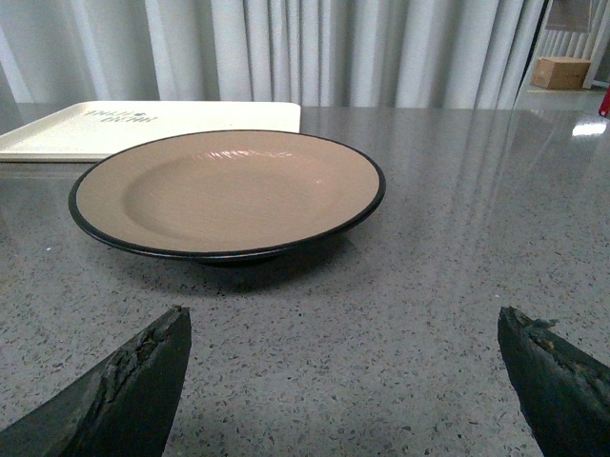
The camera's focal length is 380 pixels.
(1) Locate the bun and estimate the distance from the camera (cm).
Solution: I'd need a view that shows the bun, and this one doesn't.
